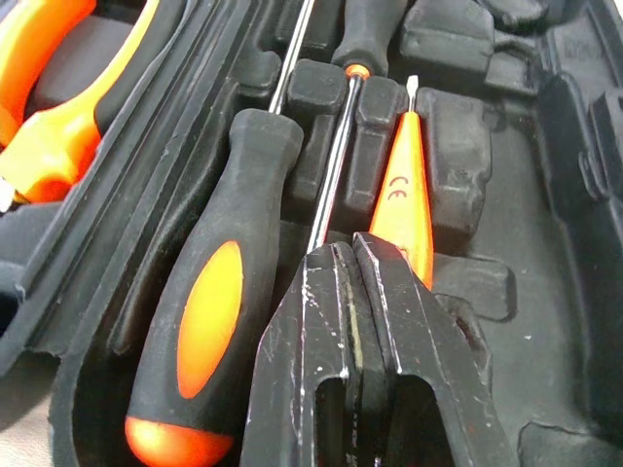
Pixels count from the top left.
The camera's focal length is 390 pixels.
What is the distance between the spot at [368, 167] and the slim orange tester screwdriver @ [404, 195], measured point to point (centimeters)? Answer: 1.4 cm.
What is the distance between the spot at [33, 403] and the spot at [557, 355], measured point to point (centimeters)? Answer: 12.4 cm.
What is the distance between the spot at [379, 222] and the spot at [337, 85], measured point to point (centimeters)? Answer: 4.8 cm.
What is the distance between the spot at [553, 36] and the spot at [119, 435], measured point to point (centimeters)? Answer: 18.5 cm.
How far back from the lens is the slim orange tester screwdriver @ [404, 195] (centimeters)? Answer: 10.3 cm.
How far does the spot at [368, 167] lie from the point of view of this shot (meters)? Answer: 0.111 m.
